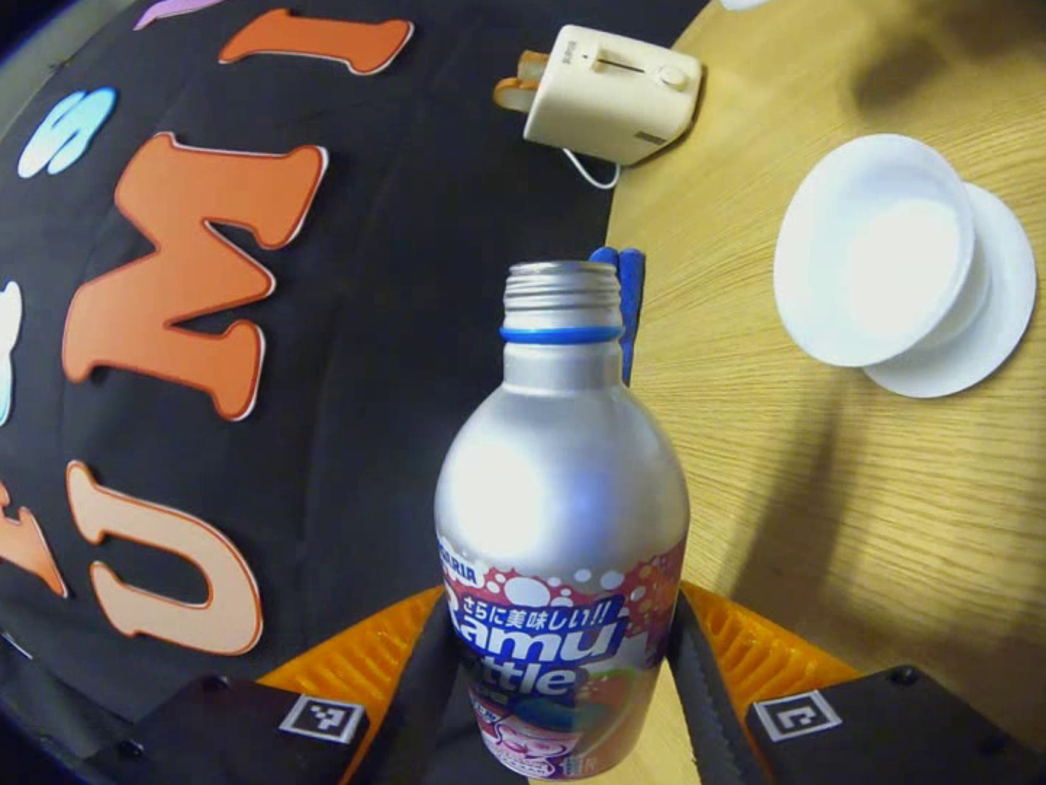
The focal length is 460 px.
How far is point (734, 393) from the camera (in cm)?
24.8
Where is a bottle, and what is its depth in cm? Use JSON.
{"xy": [560, 489], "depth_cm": 8.8}
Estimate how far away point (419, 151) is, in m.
0.45
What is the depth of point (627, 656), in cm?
9.6
